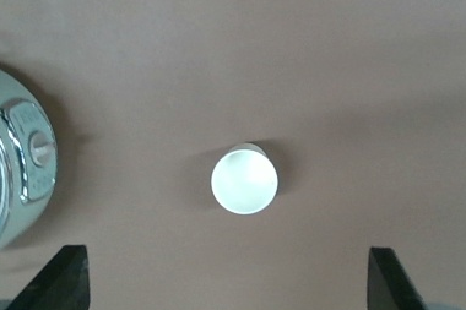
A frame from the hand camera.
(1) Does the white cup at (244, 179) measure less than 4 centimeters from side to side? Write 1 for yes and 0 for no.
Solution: 0
